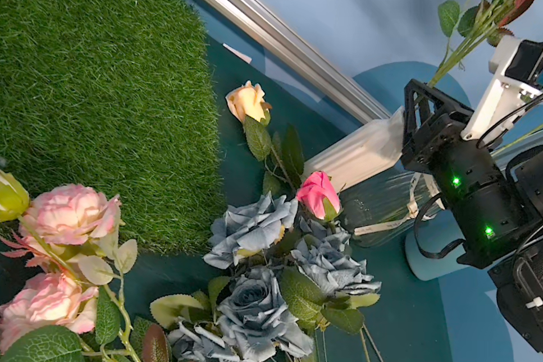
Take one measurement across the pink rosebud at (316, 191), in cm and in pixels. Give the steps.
True span ≈ 5.0 cm
Edges: (305, 181), (338, 211)
Span in pixels = sqrt((338 - 305)^2 + (211 - 181)^2) = 45 px
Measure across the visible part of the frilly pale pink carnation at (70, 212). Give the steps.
True span ≈ 3.8 cm
Edges: (70, 184), (70, 244)
Span in pixels = 244 - 184 = 60 px
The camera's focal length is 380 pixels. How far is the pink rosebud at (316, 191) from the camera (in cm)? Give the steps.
Depth = focal length * true span / span in pixels = 380 * 5.0 / 45 = 42.2 cm
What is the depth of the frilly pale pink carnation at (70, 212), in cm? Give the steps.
Depth = focal length * true span / span in pixels = 380 * 3.8 / 60 = 24.1 cm
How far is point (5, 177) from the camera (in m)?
0.24
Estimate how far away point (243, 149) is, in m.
0.47
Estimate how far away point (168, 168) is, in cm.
37.2
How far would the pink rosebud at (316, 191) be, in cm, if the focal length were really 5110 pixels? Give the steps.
Depth = focal length * true span / span in pixels = 5110 * 5.0 / 45 = 567.8 cm
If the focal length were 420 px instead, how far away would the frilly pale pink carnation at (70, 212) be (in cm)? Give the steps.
Depth = focal length * true span / span in pixels = 420 * 3.8 / 60 = 26.6 cm
